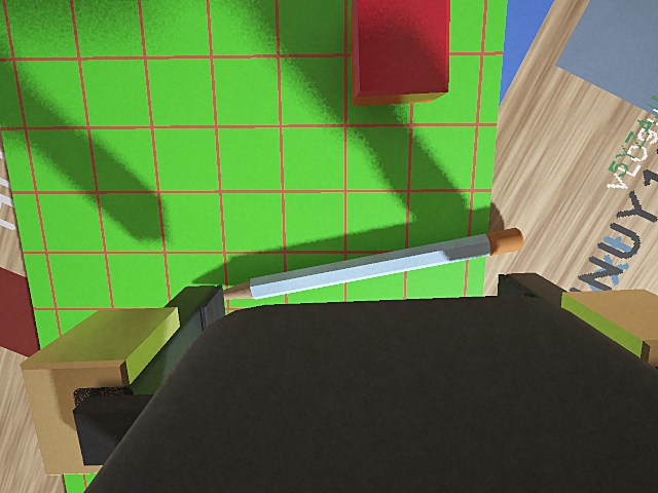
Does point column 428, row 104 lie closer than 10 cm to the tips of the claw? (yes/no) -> yes
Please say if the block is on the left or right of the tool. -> right
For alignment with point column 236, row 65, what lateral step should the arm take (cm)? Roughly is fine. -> 5 cm to the left
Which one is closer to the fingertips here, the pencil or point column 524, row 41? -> the pencil
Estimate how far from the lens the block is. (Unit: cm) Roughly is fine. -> approximately 13 cm
